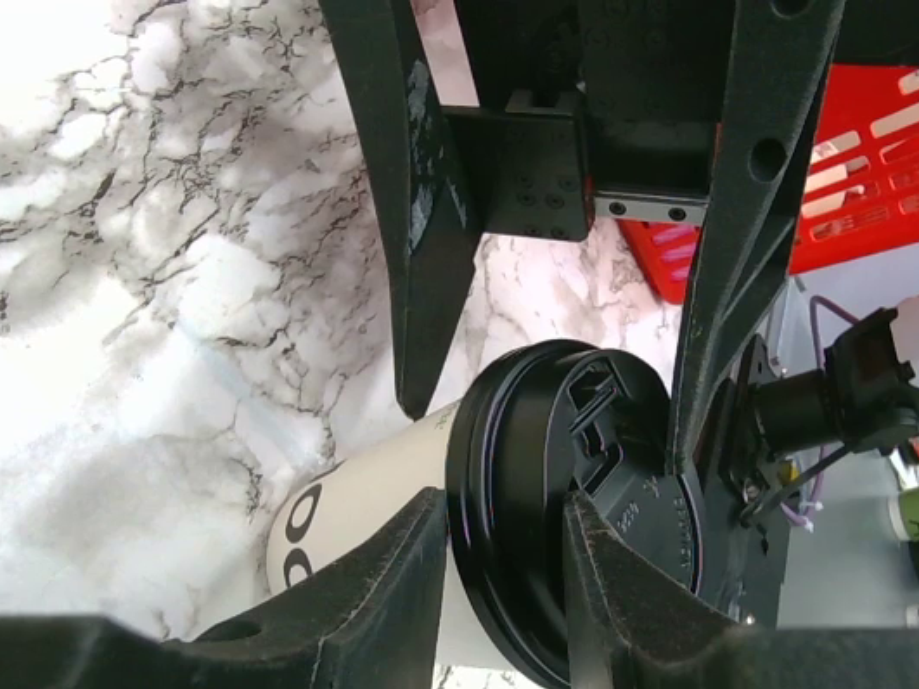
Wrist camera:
Operator: The black lid @ 566,414 sits on which side of the fingers, left or right?
Robot: right
Operator: What's the along-axis gap between the gripper tips and the black lid @ 566,414 in centimeters?
Robot: 2.0
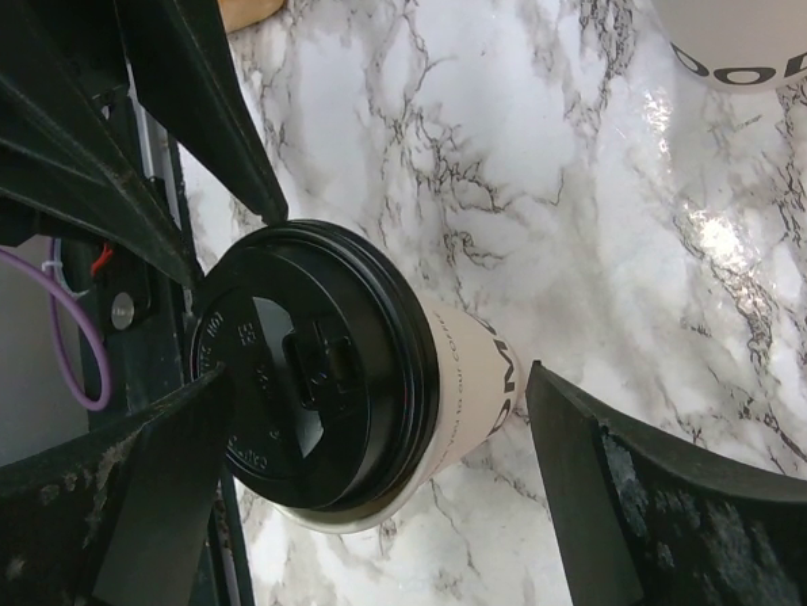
Operator: The black lid sits on which side of the fingers, left or right?
Robot: left
Operator: What's the along-axis gap between the gripper tips and the black lid in centimeters?
Robot: 0.8
